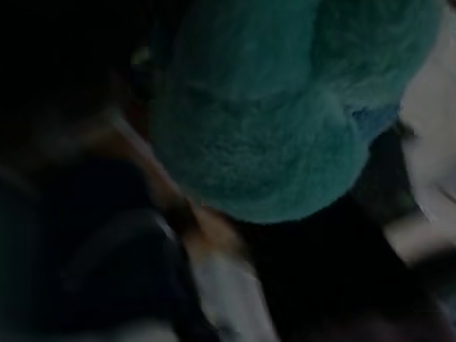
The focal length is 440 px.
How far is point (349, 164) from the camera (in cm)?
9.2
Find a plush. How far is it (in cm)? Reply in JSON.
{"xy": [303, 31], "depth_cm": 6.9}
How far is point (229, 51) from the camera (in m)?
0.069
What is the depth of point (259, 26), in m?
0.065
